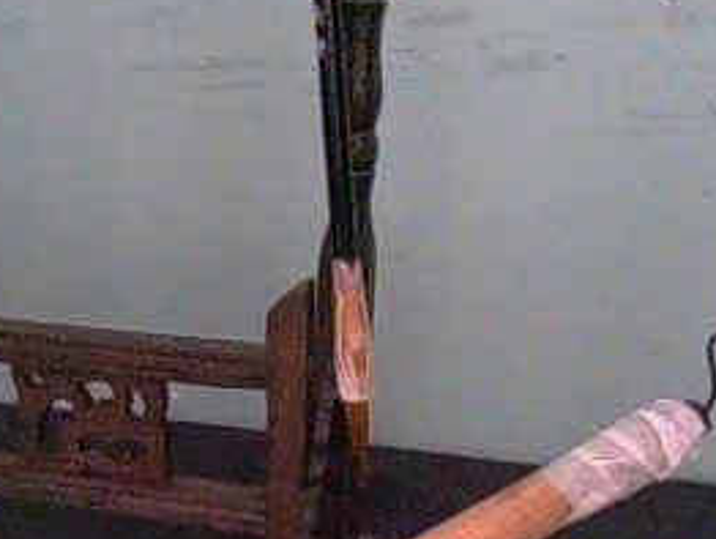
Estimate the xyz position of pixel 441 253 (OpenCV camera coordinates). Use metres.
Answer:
(0.034, -0.006, 0.449)

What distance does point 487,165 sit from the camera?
435 millimetres

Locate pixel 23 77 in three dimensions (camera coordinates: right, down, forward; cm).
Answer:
(-14.1, -8.0, 46.1)

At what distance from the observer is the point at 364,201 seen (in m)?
0.273

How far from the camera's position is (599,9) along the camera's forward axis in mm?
411

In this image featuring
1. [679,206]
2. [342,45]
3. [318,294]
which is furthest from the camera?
[679,206]

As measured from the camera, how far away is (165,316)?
1.578ft

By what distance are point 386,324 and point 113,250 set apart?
125 mm

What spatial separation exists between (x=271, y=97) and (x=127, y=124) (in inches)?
2.53

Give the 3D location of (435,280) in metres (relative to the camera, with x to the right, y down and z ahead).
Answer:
(0.032, 0.005, 0.452)

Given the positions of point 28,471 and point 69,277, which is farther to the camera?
point 69,277

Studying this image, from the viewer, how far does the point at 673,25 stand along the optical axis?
40.8cm

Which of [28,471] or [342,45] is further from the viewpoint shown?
[28,471]

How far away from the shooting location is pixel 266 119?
0.447 meters

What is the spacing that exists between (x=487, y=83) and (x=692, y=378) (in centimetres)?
14.5

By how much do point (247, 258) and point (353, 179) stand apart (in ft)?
0.663

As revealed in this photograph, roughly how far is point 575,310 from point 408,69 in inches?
4.59

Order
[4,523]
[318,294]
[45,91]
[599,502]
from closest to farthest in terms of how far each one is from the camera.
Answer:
[599,502], [318,294], [4,523], [45,91]

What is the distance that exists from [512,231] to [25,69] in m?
0.213

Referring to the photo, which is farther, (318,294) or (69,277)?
(69,277)

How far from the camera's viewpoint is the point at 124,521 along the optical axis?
39.1 cm

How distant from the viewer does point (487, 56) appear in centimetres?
42.3

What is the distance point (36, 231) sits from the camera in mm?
481
